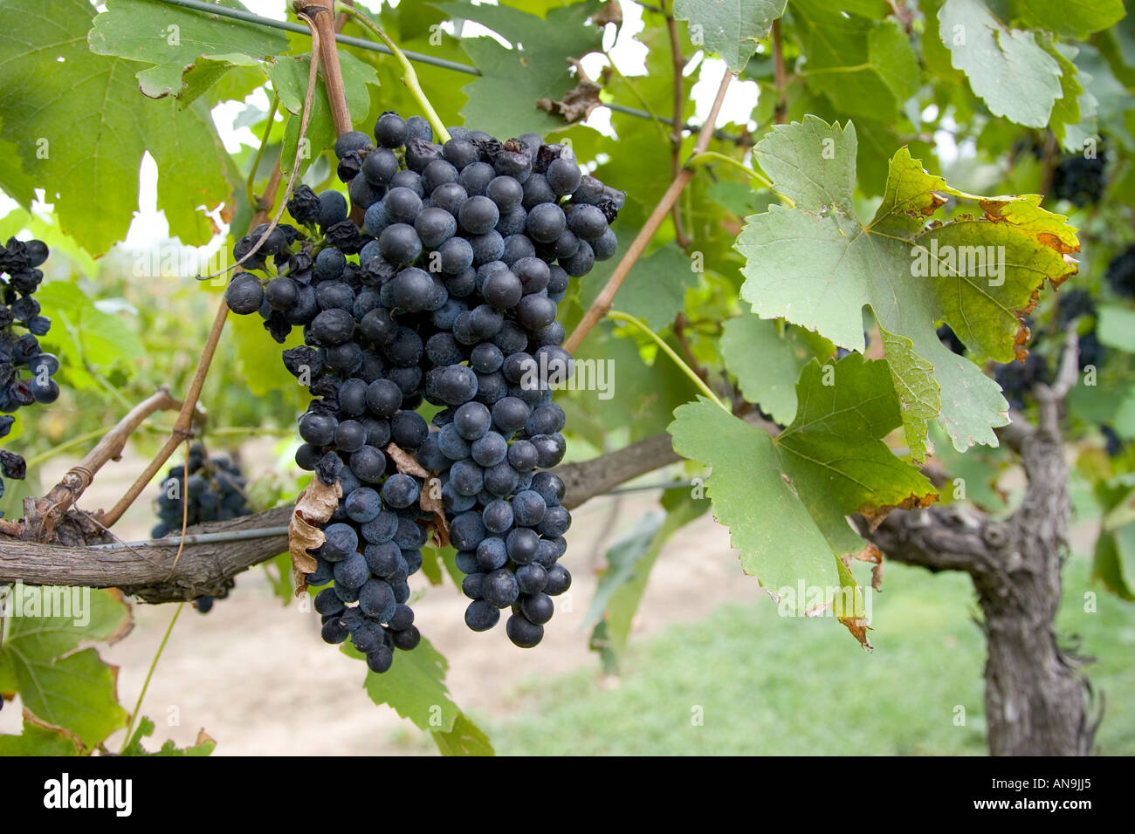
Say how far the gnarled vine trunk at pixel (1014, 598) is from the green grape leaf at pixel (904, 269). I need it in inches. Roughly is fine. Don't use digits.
seventeen inches

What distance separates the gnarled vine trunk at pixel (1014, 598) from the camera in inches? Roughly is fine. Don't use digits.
thirty-three inches

